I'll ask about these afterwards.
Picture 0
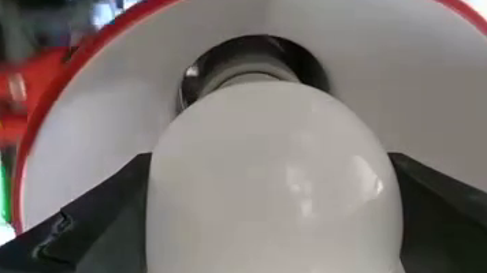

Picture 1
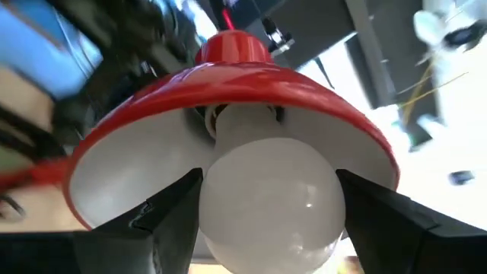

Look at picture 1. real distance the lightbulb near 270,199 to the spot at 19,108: 65.8 centimetres
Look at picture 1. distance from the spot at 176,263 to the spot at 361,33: 368.2 centimetres
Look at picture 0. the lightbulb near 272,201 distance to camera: 8.8 centimetres
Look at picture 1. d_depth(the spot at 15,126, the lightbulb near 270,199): 40.7 centimetres
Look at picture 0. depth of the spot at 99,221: 7.2 centimetres
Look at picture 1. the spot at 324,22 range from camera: 304.5 centimetres
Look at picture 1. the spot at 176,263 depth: 7.3 centimetres
